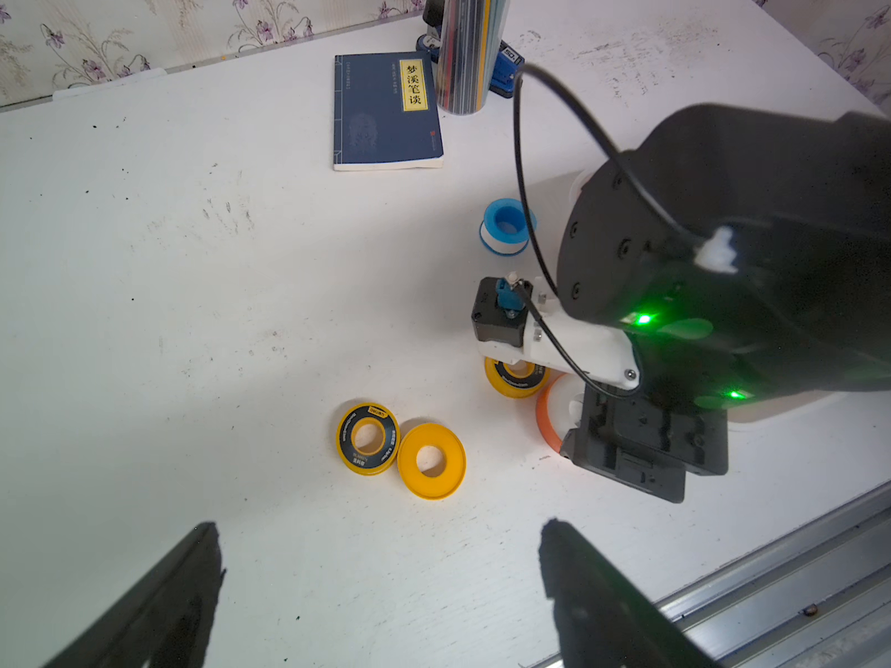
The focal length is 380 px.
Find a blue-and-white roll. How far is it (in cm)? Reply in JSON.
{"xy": [505, 235], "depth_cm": 38.3}
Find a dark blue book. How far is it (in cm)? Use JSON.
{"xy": [386, 121], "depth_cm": 45.8}
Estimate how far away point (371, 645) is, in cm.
27.5
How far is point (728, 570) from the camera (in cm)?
29.4
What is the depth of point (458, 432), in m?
0.330
